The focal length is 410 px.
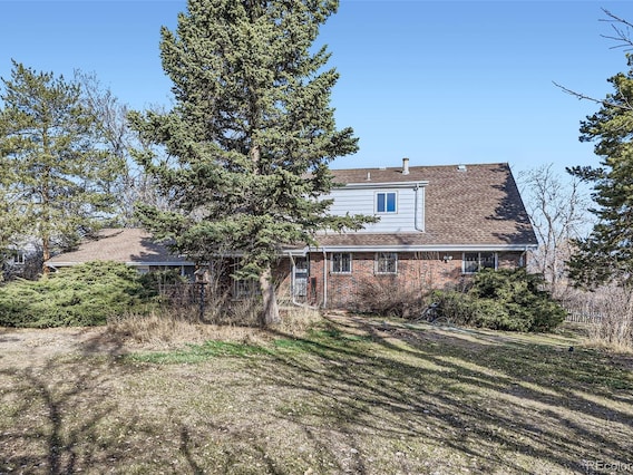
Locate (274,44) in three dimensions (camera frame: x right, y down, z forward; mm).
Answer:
(-1185, -5457, 11496)

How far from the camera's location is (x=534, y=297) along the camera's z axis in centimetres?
1519

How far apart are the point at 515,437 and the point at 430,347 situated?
18.8ft

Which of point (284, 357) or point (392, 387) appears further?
point (284, 357)

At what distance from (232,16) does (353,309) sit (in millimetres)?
12203

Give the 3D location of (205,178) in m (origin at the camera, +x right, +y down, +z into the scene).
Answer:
(-2.99, -1.58, 10.91)

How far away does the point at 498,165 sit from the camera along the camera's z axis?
22843 millimetres

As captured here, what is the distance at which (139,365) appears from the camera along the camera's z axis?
25.3ft

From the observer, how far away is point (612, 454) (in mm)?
4700

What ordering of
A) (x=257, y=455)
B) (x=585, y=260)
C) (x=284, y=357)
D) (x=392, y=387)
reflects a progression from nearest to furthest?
(x=257, y=455) → (x=392, y=387) → (x=284, y=357) → (x=585, y=260)

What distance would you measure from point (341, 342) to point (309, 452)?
6.60 m

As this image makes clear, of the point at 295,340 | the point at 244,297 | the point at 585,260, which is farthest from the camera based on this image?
the point at 585,260

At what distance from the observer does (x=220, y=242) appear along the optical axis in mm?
12014

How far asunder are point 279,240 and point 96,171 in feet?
46.8

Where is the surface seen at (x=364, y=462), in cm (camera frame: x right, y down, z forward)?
(49, 227, 416)

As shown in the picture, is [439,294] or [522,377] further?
[439,294]

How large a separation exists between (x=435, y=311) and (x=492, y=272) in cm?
259

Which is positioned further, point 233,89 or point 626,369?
point 233,89

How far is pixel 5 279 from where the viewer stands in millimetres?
23114

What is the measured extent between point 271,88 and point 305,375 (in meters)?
8.15

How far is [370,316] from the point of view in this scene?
54.9 ft

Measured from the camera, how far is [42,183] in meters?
19.8

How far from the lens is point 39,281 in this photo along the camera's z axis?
45.9ft
